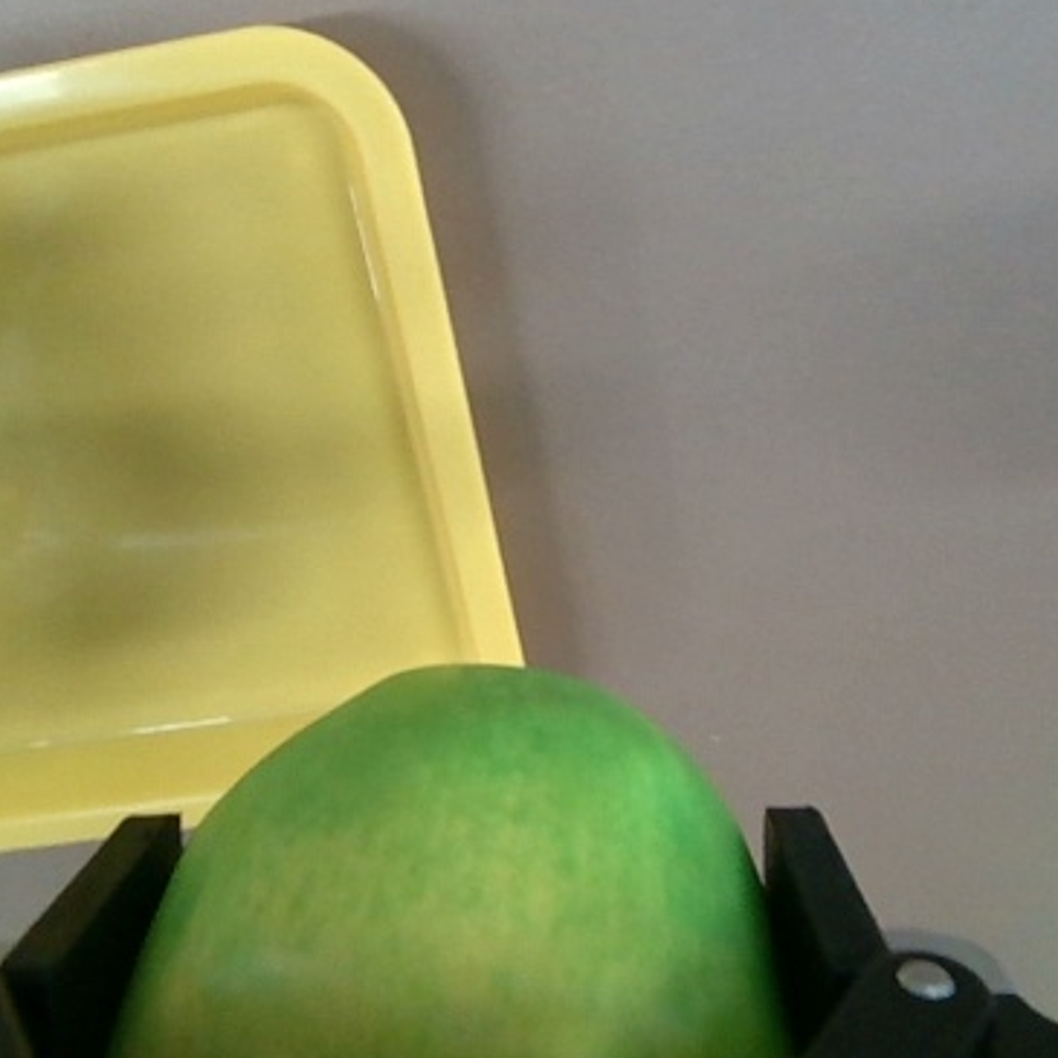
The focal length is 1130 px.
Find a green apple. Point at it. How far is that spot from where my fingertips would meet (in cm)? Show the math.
Where the fingertips would meet: pixel (472, 842), depth ≈ 16.4 cm
Green apple: pixel (471, 905), depth ≈ 10.3 cm
Forward = object depth - fingertip depth = 10.3 - 16.4 = -6.1 cm
Right of the fingertips ≈ 0.4 cm
Down from the fingertips ≈ -1.6 cm
Straight-line distance = sqrt(forward^2 + right^2 + down^2) = sqrt((-6.1)^2 + 0.4^2 + (-1.6)^2) = 6.3 cm
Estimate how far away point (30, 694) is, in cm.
41.2
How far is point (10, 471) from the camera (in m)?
0.370
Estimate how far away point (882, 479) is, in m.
0.378
